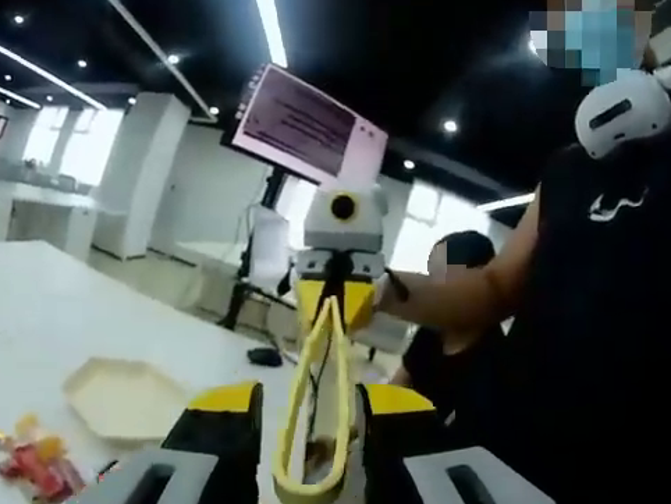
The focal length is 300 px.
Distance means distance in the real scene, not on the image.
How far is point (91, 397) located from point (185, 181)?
4927 millimetres

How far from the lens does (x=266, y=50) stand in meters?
2.601

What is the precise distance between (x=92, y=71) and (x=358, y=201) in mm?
5461

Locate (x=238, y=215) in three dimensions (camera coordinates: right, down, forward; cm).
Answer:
(-156.5, -60.6, 458.7)

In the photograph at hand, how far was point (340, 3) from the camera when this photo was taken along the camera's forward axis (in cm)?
177.1

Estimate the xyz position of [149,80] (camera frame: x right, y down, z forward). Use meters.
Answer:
(-2.772, -2.681, 3.278)

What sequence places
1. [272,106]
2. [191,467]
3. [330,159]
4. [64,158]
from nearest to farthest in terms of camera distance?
[191,467] < [272,106] < [330,159] < [64,158]

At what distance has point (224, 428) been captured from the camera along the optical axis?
69 mm

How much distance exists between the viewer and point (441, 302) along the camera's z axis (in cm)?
38.4

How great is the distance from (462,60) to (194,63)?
3.115m

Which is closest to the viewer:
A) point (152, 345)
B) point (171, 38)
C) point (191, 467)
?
point (191, 467)

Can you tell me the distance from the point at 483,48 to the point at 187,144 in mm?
4713

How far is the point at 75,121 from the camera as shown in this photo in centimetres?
353.3

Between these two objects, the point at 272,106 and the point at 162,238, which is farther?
the point at 162,238

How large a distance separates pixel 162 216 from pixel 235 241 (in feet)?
4.714

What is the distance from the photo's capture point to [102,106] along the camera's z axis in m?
3.622

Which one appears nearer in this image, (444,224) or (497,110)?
(497,110)

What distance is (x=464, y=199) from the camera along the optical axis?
4961 mm

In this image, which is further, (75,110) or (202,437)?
(75,110)

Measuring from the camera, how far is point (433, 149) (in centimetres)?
384.1

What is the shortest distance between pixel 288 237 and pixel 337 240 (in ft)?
3.109

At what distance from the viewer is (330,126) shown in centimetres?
99.1

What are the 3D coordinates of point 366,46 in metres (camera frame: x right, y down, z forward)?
(0.337, -1.913, 2.262)
